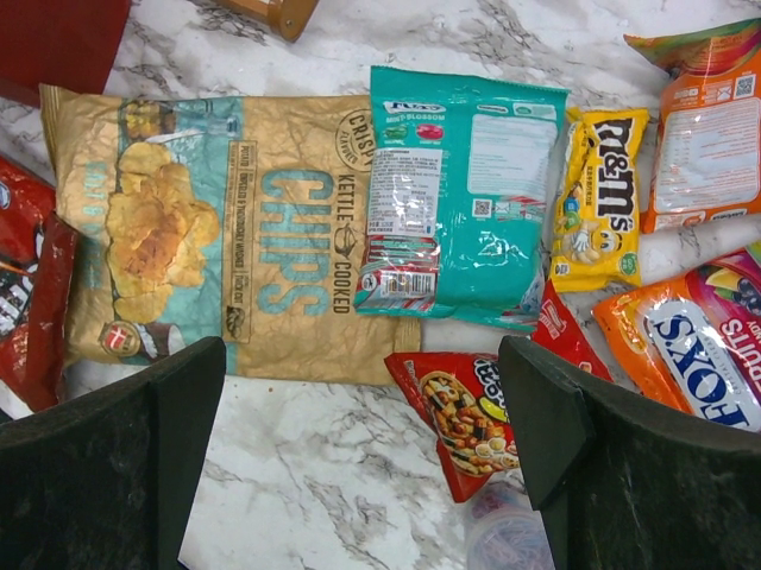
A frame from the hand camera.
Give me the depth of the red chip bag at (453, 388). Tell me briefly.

Approximately 28.4 cm.

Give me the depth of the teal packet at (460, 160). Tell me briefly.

Approximately 31.1 cm.

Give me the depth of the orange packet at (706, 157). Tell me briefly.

Approximately 28.4 cm.

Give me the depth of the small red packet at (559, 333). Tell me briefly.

Approximately 27.5 cm.

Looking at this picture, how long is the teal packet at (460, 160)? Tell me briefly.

About 16.6 cm, I think.

